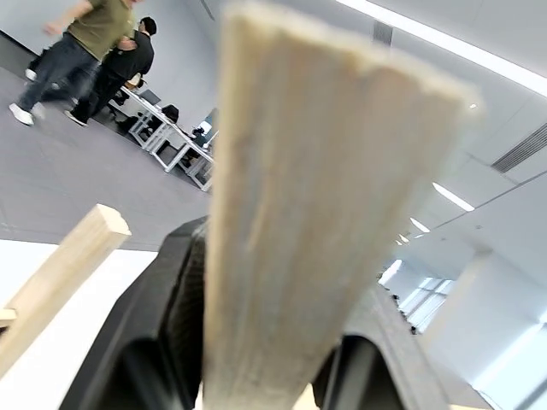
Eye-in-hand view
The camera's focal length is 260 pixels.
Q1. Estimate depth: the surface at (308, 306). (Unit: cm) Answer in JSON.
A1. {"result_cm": 5.5}

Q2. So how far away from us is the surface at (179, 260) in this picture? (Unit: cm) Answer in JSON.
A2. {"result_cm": 6.0}

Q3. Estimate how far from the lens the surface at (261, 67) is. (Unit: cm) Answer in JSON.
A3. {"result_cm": 4.1}

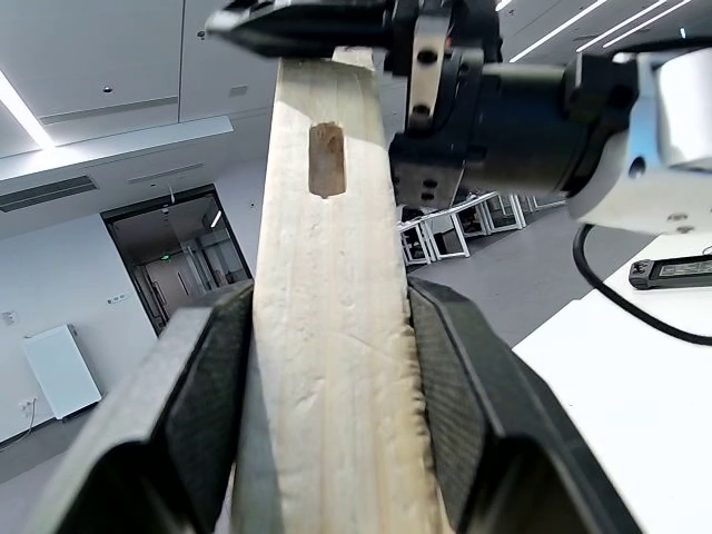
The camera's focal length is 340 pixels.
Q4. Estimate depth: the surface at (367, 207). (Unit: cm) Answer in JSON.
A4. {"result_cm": 9.9}

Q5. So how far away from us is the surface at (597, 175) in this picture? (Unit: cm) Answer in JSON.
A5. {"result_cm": 15.2}

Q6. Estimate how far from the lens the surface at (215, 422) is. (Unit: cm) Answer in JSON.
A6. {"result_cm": 6.4}

